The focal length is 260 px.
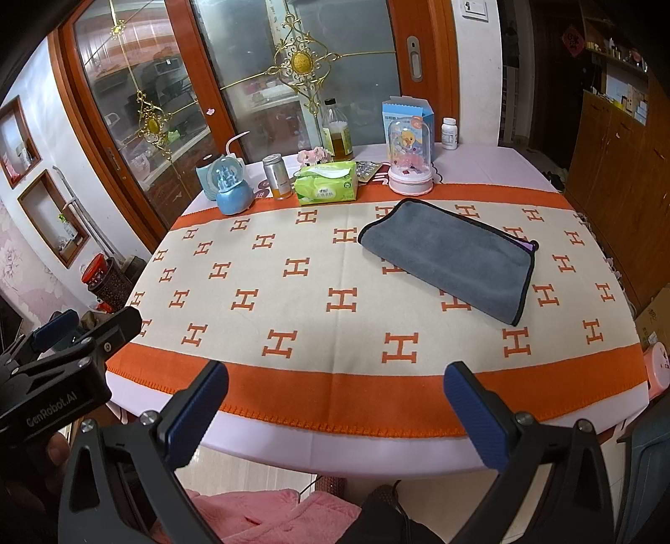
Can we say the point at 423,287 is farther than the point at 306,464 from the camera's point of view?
Yes

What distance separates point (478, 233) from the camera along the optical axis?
1.375 feet

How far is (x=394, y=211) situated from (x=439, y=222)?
9.2cm

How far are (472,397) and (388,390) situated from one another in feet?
0.770

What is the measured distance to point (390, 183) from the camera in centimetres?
56.1

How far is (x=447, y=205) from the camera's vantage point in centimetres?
49.9

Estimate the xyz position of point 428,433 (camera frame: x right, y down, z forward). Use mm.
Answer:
(110, 172, 255)

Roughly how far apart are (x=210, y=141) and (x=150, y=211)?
601 millimetres

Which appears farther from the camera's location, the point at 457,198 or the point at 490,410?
the point at 457,198

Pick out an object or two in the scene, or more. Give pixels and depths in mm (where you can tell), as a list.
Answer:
- wooden cabinet (620, 159)
- towel (450, 255): 399 mm

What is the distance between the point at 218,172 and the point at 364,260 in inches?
17.24

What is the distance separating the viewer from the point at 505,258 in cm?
37.3

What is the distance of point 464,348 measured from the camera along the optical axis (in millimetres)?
311

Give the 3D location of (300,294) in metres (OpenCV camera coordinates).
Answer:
(-0.058, 0.011, 0.420)

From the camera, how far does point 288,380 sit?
332mm

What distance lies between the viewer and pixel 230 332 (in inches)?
15.68

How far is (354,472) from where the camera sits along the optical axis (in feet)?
0.803

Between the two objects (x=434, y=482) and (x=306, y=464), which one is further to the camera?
(x=434, y=482)
